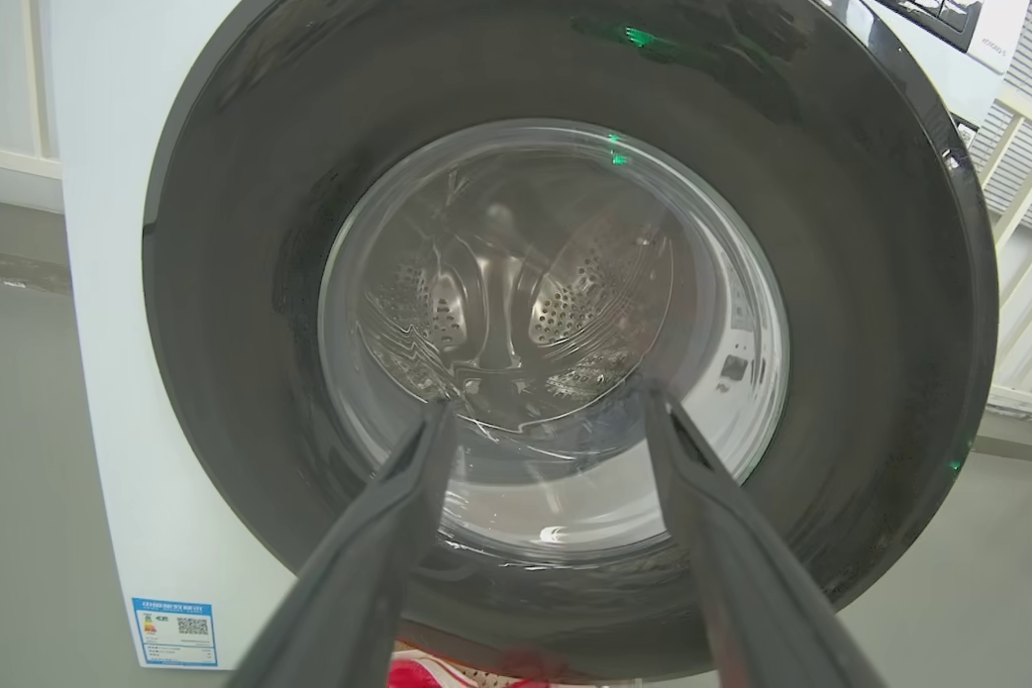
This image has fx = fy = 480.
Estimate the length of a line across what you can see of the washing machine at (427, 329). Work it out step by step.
Actual size ≈ 50.5 cm
Edge pixels: (78, 329), (994, 329)
Size in pixels = 994 - 78 = 916 px
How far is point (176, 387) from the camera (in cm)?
27.9
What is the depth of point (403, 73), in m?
0.24
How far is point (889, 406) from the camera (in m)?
0.26
